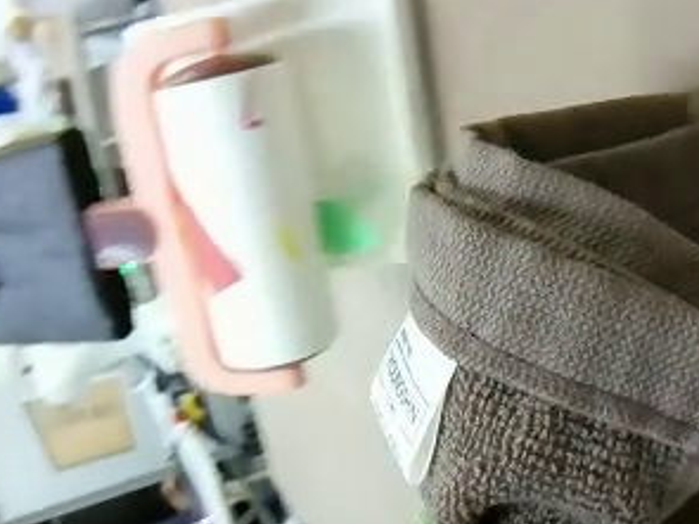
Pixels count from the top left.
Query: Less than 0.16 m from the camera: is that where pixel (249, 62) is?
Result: No
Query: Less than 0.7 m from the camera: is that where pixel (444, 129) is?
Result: Yes
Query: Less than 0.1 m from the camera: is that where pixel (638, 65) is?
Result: No
